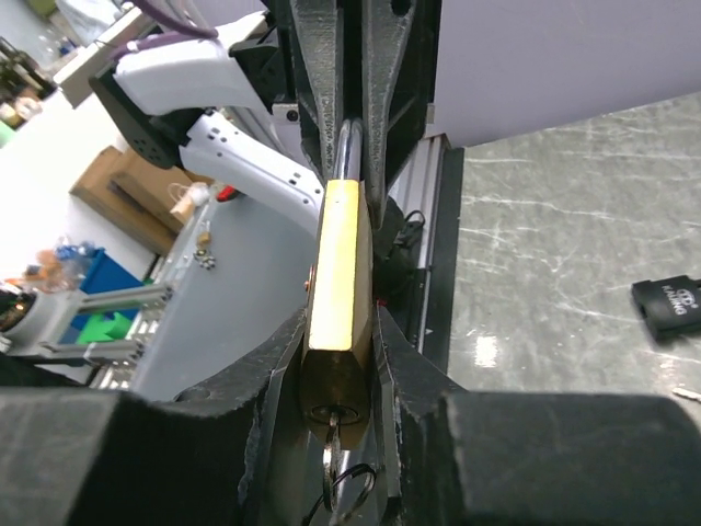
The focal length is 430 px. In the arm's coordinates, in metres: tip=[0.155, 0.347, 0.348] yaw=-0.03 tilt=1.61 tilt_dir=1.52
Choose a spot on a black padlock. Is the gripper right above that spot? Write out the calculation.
Black padlock: at (668, 304)
Going straight down, the gripper lands at: (521, 517)
Offset right in the picture ≈ 0.176 m
Offset up in the picture ≈ 0.153 m
Picture right, in the arm's axes = (cos(yaw), sin(yaw)) = (cos(-0.03), sin(-0.03)) = (1.000, -0.030)
Picture up, in the arm's axes = (-sin(yaw), cos(yaw)) = (0.030, 1.000)
Move = offset right * picture right + offset up * picture up = 0.176 * (1.000, -0.030) + 0.153 * (0.030, 1.000) = (0.181, 0.148) m
New position = tip + move = (0.155, 0.347) + (0.181, 0.148) = (0.336, 0.495) m
Length of the move = sqrt(0.181^2 + 0.148^2) = 0.234 m
Lined up (within 0.02 m)? 0.234 >= 0.02, so no
